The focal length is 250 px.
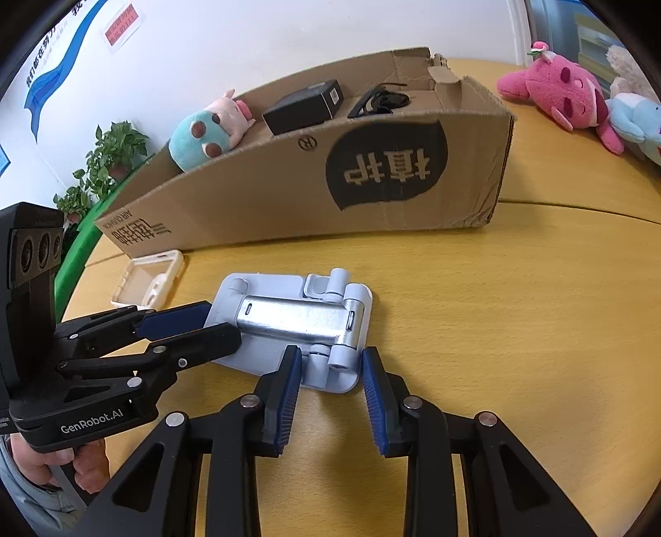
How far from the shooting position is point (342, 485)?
0.098 m

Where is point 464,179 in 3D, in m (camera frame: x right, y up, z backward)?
(0.073, 0.058, -0.116)

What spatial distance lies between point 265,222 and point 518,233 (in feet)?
0.601

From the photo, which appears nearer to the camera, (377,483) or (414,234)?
(377,483)

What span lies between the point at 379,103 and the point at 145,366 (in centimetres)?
36.1

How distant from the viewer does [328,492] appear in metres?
0.098

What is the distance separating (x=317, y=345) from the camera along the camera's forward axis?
119mm

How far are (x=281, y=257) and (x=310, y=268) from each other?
2.8 cm

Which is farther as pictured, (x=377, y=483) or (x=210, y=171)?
(x=210, y=171)

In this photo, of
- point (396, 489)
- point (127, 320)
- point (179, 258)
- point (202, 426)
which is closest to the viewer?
point (202, 426)

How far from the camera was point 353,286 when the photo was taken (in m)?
0.127

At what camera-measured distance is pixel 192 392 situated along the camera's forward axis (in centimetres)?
15.0

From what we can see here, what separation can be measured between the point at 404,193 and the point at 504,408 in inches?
5.07

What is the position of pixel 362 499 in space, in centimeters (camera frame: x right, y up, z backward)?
(1.6, -10.5, -9.2)

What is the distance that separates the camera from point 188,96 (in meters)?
0.708

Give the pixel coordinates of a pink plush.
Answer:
[566,95]

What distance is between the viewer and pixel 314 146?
0.380 feet

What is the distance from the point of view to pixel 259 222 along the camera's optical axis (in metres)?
0.180
